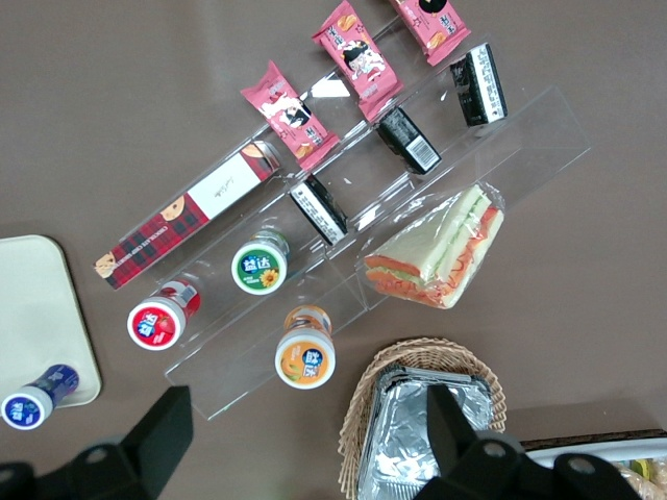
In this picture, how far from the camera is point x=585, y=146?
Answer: 0.554 meters.
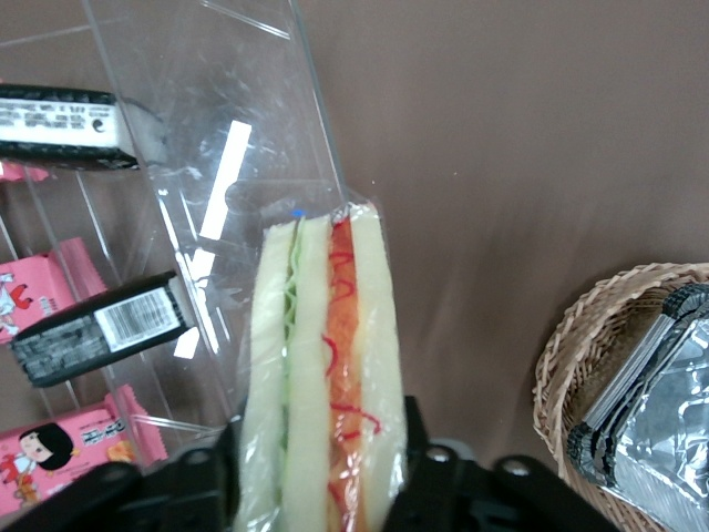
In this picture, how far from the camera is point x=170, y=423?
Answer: 0.338 meters.
